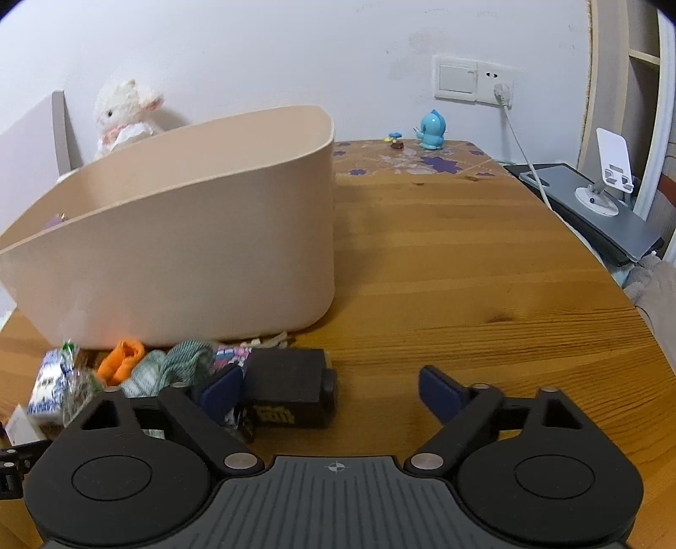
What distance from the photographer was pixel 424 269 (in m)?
0.255

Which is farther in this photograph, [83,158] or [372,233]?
[83,158]

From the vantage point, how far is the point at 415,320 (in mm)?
215

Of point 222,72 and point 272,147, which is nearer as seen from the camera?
point 272,147

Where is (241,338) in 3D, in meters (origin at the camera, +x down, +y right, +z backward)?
(0.034, -0.065, -0.206)

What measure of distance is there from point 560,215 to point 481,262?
325mm

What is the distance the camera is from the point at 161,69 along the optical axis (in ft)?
1.400

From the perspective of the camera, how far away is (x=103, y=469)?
0.136 feet

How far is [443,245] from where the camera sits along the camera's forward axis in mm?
281

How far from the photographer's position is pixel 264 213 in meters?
0.143

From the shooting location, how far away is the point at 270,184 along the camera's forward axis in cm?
13.3

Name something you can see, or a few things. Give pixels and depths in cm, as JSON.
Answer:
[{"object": "dark box", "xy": [291, 389], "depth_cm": 14.8}]

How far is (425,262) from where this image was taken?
10.31 inches

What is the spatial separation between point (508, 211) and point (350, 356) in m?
0.265

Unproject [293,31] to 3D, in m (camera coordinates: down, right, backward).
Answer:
(-0.458, -0.079, -0.417)

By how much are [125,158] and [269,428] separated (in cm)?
32.9

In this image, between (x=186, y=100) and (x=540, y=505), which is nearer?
(x=540, y=505)

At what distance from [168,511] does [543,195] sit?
566 millimetres
